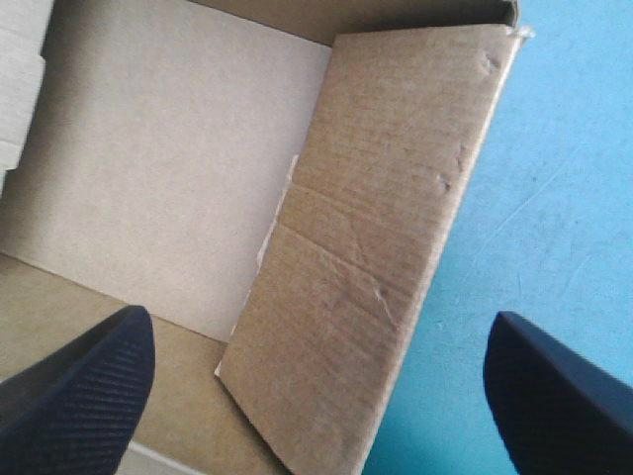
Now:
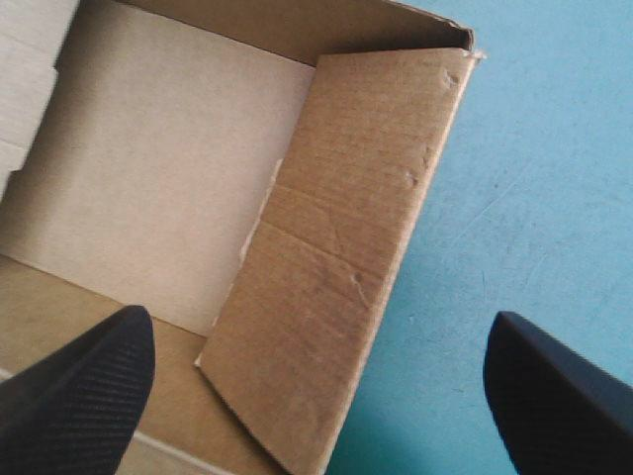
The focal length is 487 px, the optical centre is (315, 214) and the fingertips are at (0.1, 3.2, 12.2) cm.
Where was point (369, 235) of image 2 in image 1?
[395, 246]
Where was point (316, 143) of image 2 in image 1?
[334, 138]
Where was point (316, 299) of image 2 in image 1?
[339, 313]
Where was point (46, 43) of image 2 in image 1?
[30, 28]
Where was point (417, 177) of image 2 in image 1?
[450, 181]
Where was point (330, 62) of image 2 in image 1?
[348, 43]
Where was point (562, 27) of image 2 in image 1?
out of view
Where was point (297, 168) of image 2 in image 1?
[314, 166]
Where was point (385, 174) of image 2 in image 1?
[412, 177]
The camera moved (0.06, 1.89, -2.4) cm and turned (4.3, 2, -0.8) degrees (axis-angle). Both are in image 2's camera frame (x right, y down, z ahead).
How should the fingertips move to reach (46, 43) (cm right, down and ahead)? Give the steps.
Match in image 1: (30, 28)
Lens distortion: small
With the camera's turn undone = (30, 28) rotated by (-4.3, -2, 0.8) degrees = (17, 61)
Disparity in x = 17 - 46 = -29 px
Pixels from centre = 17 - 315 = -298 px
Depth = (focal length × move right - pixels from centre × move ahead) / disparity = (487 × 0.06 - (-298) × (-2.4)) / (-29) = (29.22 - 715.2) / (-29) = -685.98 / (-29) = 23.7 cm
Right of the camera ≈ -12.9 cm
Down from the camera ≈ -8.2 cm
From the fingertips = (right, down, depth) - fingertips = (-12.9, -8.2, 23.7) - (0.1, 3.2, 12.2) = (-13.0, -11.4, 11.5) cm
Between the fingers? no
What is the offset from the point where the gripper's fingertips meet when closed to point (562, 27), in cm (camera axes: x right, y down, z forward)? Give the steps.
Match in image 1: out of view, so can't triangulate
Estimated depth ≈ 28.6 cm
Right of the camera ≈ 14.3 cm
Down from the camera ≈ -10.9 cm
From the fingertips = (right, down, depth) - fingertips = (14.3, -10.9, 28.6) - (0.1, 3.2, 12.2) = (14.2, -14.1, 16.4) cm
Between the fingers? no
